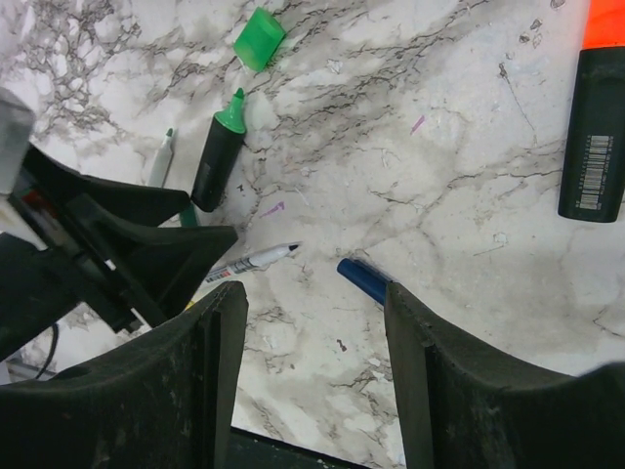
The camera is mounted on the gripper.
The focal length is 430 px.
| L/R of the green cap w.r.t. gripper | Left. |
| required lateral move for the orange highlighter | Right. |
